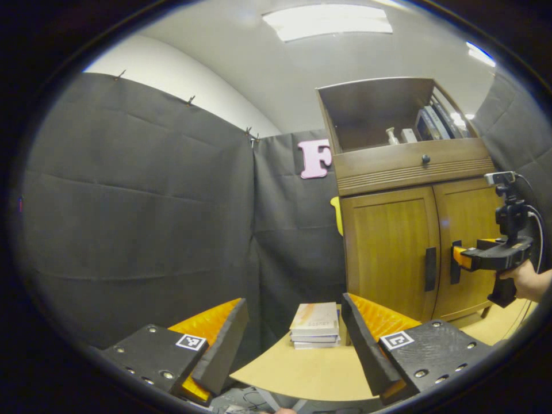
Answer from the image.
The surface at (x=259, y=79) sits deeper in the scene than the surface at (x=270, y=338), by 0.803m.
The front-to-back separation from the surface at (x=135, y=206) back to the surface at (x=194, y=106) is 0.433m.
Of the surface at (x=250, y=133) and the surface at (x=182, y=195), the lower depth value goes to the surface at (x=182, y=195).
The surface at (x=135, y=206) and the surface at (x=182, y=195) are 0.293m apart.
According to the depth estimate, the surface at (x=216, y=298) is 0.901m from the camera.
